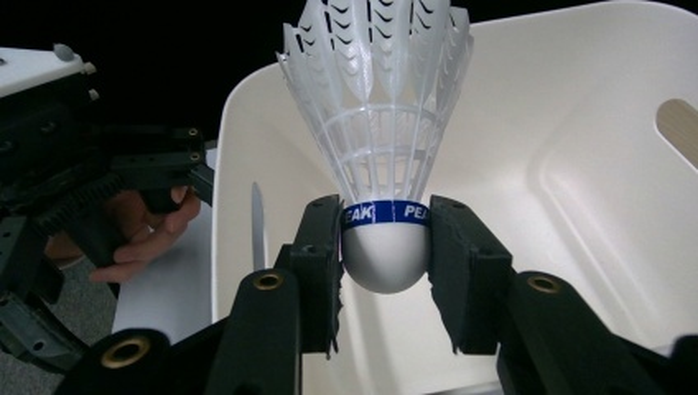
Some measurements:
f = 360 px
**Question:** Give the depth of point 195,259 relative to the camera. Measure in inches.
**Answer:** About 11.8 in.

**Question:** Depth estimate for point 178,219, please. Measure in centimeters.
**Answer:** The depth is 23.6 cm.

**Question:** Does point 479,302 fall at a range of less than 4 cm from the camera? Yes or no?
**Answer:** No.

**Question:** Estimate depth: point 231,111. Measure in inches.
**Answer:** Around 7.1 in.

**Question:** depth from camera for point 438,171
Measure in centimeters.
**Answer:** 29.7 cm, roughly.

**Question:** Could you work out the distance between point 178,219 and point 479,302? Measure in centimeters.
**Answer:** approx 21.5 cm

